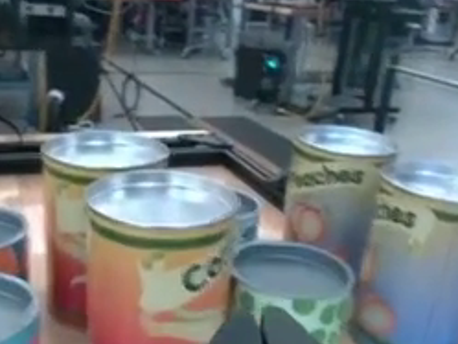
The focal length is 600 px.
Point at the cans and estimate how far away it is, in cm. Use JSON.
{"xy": [153, 291], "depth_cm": 25.6}
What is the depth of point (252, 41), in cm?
441.3
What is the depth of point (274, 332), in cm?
9.4
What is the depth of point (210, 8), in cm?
454.4
